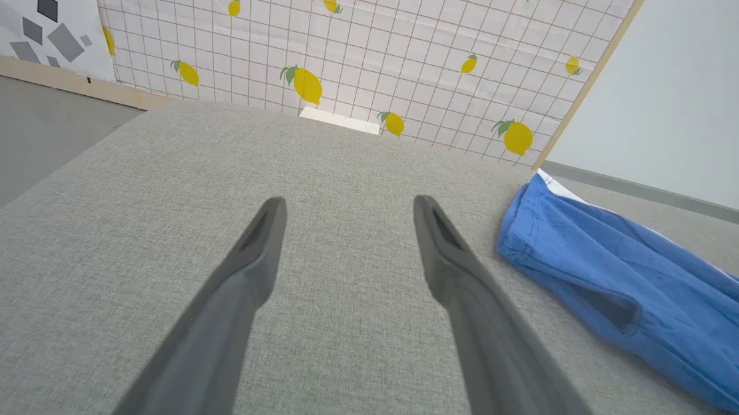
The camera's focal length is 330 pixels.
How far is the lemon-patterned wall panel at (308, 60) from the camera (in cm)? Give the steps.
Physical span ≈ 129.5 cm
Opposite edges: (114, 60), (606, 60)
Apparent span = 606 − 114 = 492 px
Distance from the camera = focal length × physical span ÷ apparent span = 330 × 129.5 ÷ 492 = 86.9 cm
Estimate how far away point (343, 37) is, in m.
0.808
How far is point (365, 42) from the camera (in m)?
0.808
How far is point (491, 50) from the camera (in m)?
0.776
